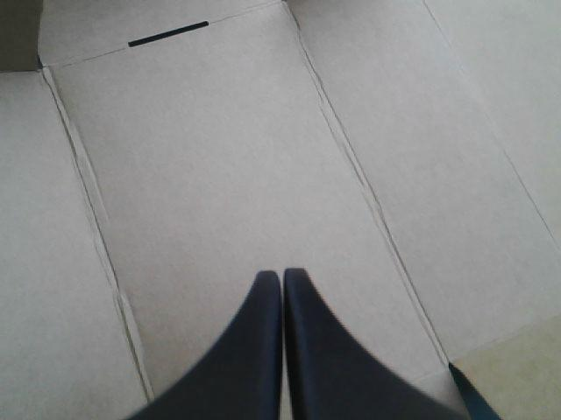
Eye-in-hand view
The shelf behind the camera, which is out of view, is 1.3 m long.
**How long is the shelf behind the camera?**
1.3 m

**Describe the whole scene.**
A light grey, cardboard-like surface fills most of the view, crossed by slanting crease lines and with a thin dark slot near the top. Two dark gripper fingers point up from the bottom edge. A strip of dark teal and a patch of tan surface show at the lower right, and a brownish patch sits in the upper left corner.

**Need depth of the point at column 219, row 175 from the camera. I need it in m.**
0.294 m.

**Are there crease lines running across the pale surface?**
Yes, long slanting crease lines run across it.

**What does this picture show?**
It shows a pale, cardboard-like sheet with long fold lines, seen up close with the two dark tips of a gripper at the bottom edge.

